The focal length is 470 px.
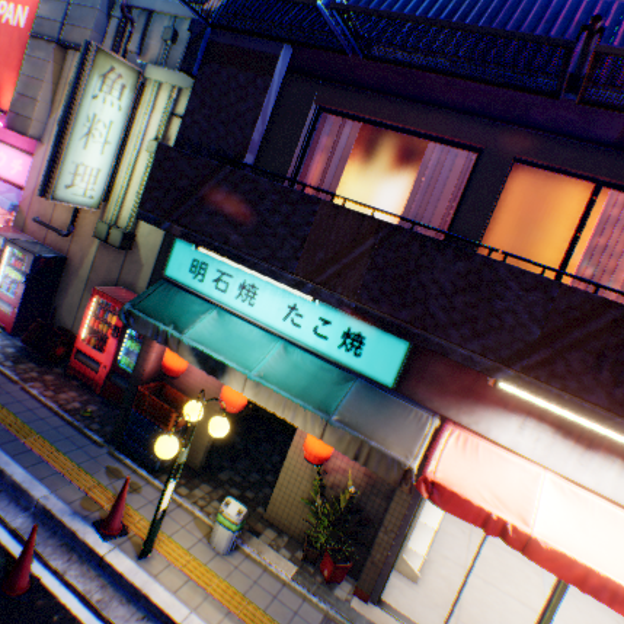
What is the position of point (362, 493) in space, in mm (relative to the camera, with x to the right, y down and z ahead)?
(797, 2858, 7746)

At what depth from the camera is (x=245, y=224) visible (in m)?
6.32

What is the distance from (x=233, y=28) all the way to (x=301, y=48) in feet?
3.36

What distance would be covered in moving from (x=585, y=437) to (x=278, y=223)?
464 centimetres

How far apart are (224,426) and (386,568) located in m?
3.38

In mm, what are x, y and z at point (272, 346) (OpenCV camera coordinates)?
(-616, 501, 7215)

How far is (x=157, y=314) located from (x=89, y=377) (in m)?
3.69

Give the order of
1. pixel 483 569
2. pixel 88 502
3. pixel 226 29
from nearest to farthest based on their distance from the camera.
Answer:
pixel 226 29 → pixel 88 502 → pixel 483 569

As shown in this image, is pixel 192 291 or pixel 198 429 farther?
pixel 198 429

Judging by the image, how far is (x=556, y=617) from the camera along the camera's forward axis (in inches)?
353

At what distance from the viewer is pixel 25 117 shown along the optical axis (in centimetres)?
1146

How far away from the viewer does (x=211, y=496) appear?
8.45m

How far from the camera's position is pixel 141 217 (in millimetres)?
7037

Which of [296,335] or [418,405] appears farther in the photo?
[296,335]

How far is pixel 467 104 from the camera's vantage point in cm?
607

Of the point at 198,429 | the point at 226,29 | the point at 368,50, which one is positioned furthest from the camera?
the point at 198,429

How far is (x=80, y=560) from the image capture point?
647cm

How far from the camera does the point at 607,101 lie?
4.76m

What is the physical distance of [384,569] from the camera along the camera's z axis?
7.43 metres

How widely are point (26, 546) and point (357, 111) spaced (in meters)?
7.26

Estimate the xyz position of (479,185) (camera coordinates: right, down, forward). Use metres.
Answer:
(2.32, -1.79, 6.40)

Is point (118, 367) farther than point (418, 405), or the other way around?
point (118, 367)

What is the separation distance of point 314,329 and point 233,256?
1668mm
